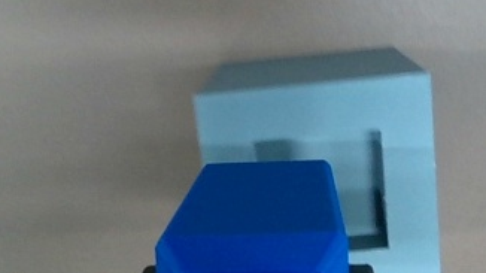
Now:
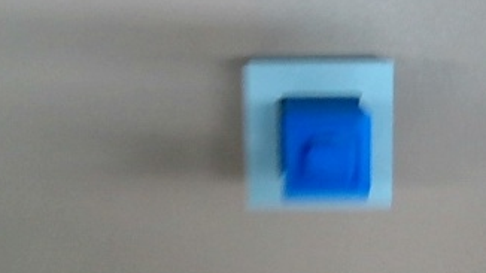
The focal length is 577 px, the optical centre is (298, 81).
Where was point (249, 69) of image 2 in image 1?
[209, 95]
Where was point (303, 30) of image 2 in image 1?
[298, 18]
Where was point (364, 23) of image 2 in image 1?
[389, 4]
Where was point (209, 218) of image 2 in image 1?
out of view
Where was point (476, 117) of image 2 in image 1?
out of view
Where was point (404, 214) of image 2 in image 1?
out of view
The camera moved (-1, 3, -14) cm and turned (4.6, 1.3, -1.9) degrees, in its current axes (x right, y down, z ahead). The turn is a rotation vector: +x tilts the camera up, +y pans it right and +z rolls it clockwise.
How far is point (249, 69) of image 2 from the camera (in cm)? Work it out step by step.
Match in image 1: (209, 95)
Lens distortion: small
With the camera's turn undone = (209, 95) rotated by (-4.6, -1.3, 1.9) degrees = (194, 138)
Shift in y = 138 - 69 = 69 px
Pixels from centre = 138 - 81 = 57 px
Depth = (focal length * move down - pixels from centre * move ahead) / shift = (577 * 3 - 57 * (-14)) / 69 = (1731 - (-798)) / 69 = 2529 / 69 = 36.7 cm
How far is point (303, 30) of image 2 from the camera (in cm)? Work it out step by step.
Match in image 1: (298, 18)
Lens distortion: small
With the camera's turn undone = (298, 18) rotated by (-4.6, -1.3, 1.9) degrees = (286, 64)
Shift in y = 64 - 30 = 34 px
Pixels from centre = 64 - 81 = -17 px
Depth = (focal length * move down - pixels from centre * move ahead) / shift = (577 * 3 - (-17) * (-14)) / 34 = (1731 - 238) / 34 = 1493 / 34 = 43.9 cm
